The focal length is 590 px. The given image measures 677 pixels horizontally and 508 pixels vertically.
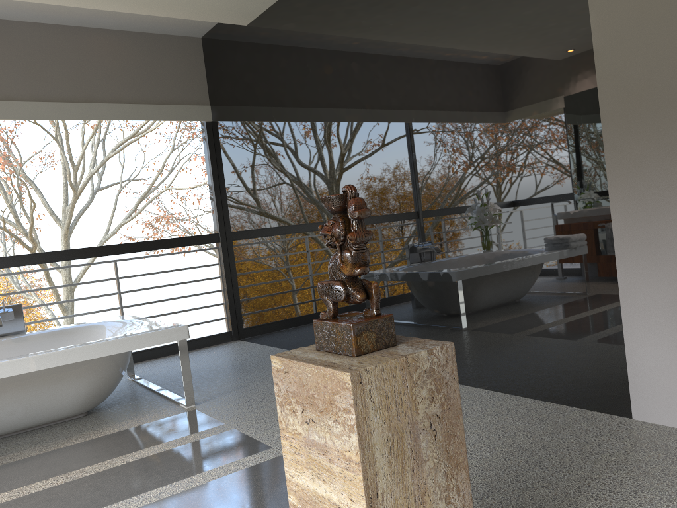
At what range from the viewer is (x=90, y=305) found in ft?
21.7

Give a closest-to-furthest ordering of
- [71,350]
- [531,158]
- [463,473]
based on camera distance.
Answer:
[463,473] < [531,158] < [71,350]

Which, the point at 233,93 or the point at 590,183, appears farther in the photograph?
the point at 233,93

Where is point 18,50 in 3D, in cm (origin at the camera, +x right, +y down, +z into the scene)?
(-264, -163, 483)

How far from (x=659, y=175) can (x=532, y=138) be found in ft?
2.06

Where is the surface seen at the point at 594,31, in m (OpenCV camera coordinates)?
(1.09, -0.92, 2.50)

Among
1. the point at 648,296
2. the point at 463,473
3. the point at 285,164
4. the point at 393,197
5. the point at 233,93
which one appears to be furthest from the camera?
the point at 233,93

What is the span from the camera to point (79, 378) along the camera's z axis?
3468mm

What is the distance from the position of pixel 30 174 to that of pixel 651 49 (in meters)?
6.24

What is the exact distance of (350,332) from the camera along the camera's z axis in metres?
1.27

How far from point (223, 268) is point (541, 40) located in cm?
389

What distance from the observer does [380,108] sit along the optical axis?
3685 mm

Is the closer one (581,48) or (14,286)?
(581,48)

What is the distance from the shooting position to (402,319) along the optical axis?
3753 millimetres

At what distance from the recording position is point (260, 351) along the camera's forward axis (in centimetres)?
512

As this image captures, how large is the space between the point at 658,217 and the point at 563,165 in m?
0.49

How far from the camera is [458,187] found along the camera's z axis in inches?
127

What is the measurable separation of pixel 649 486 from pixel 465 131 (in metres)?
1.88

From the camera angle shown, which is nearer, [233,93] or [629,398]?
[629,398]

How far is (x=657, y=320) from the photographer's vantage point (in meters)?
2.42

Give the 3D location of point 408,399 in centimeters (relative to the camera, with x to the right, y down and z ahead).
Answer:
(15, 32, 122)

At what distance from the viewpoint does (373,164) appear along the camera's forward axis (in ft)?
12.5

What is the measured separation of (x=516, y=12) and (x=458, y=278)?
1.40 metres
